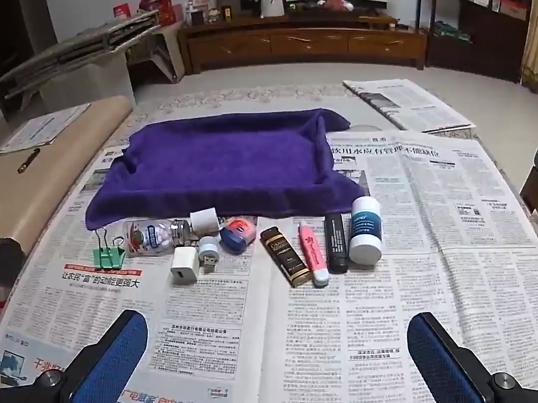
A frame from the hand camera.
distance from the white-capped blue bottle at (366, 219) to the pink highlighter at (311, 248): 2.7 inches
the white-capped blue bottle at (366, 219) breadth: 1.3 inches
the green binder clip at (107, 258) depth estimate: 13.6 inches
